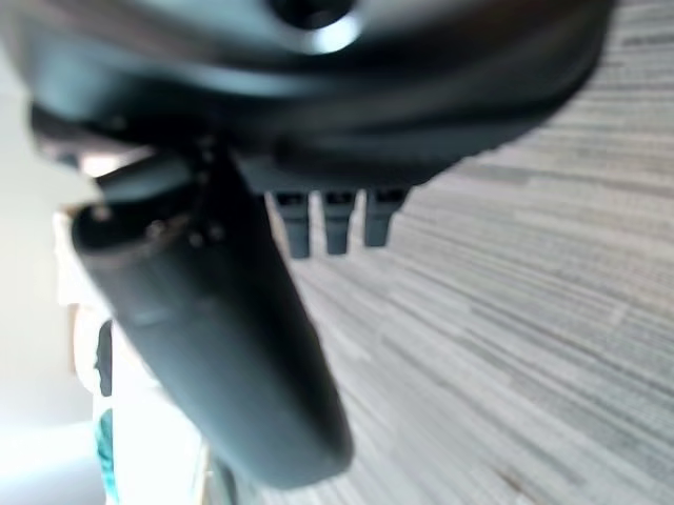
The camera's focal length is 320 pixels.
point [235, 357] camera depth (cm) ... 6
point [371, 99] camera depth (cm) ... 5
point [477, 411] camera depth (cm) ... 64
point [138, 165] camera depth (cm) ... 5
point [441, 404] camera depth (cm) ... 70
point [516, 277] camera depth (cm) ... 57
